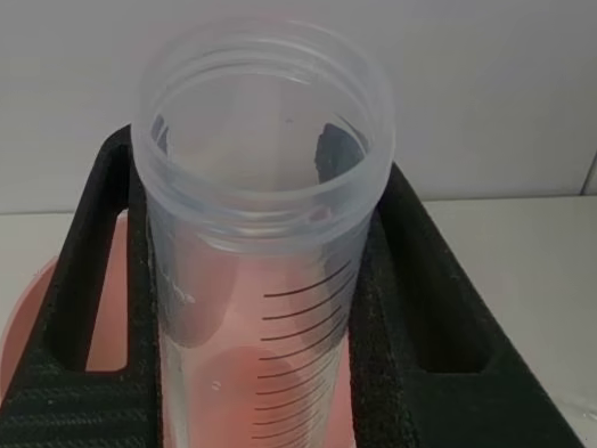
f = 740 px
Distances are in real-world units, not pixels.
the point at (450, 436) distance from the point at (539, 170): 379 mm
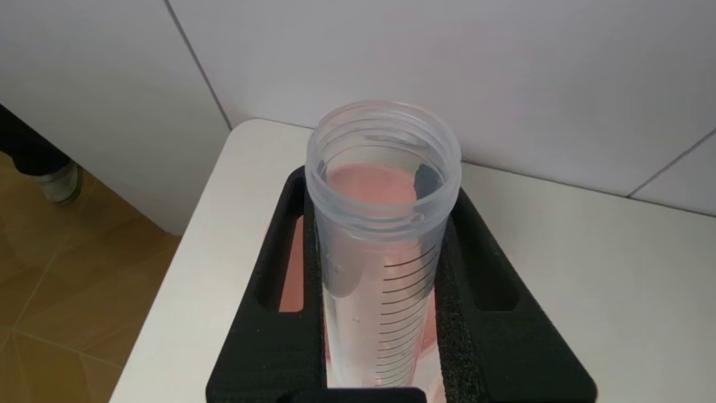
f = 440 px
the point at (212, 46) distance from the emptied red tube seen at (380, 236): 316 mm
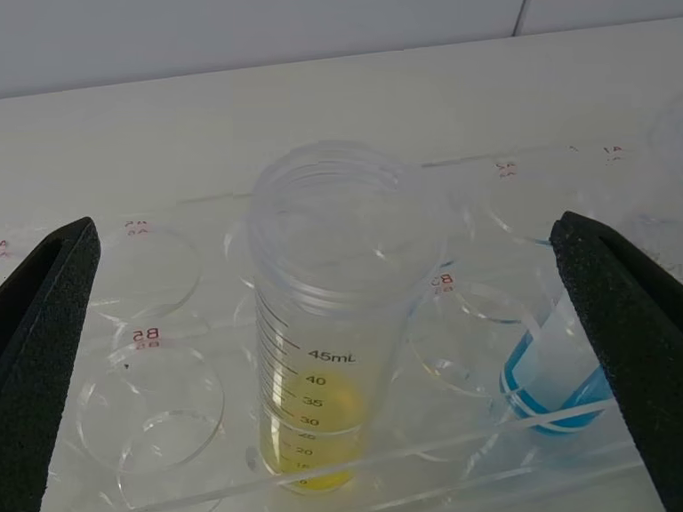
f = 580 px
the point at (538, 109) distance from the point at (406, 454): 222 mm
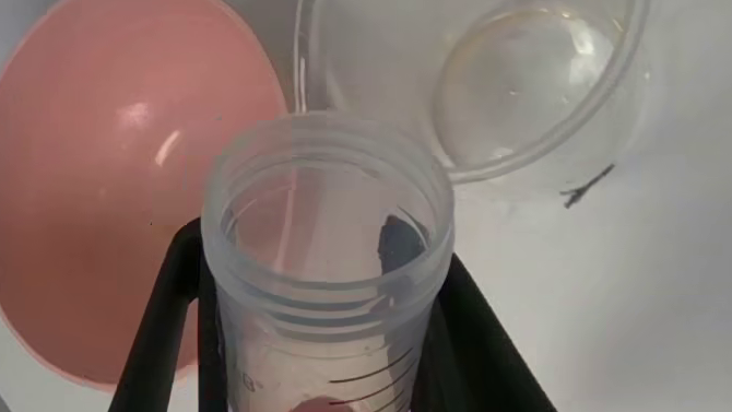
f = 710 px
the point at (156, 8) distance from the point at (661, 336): 211 mm
